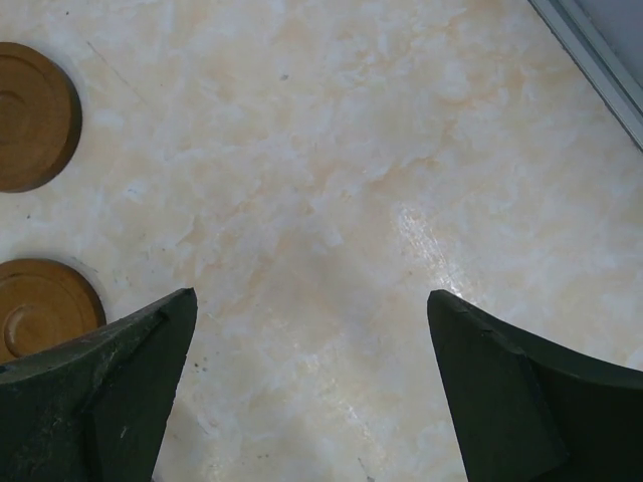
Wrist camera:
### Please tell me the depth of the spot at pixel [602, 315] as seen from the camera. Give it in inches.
10.4

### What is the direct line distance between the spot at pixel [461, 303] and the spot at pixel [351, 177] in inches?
6.6

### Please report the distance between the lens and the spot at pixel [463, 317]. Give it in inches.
4.6

